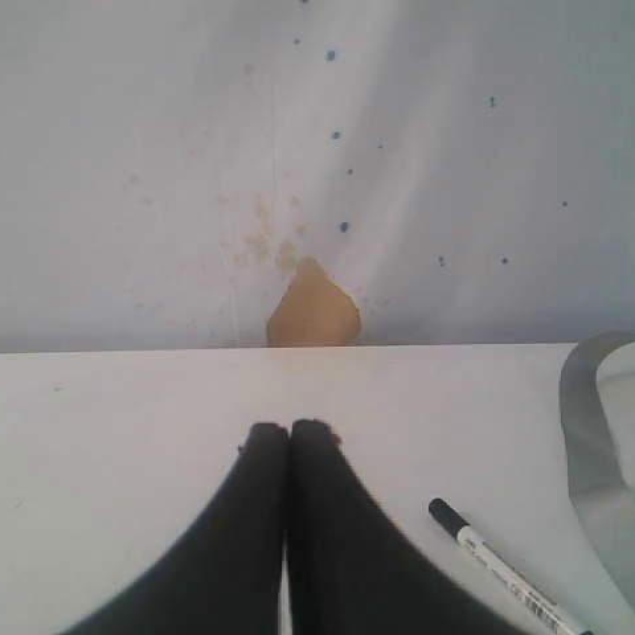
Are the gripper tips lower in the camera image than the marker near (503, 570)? No.
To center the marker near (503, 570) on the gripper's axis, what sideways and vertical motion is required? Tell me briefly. Jog 128 mm to the right and 217 mm down.
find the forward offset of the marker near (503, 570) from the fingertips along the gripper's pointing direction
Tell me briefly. Looks like 201 mm.
